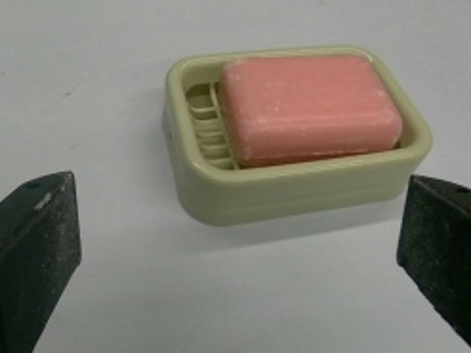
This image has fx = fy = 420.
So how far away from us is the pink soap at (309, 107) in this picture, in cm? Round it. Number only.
18
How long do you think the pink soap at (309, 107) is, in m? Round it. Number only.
0.08
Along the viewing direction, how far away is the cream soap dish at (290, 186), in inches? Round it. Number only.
7
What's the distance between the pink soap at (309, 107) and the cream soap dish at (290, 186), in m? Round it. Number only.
0.04
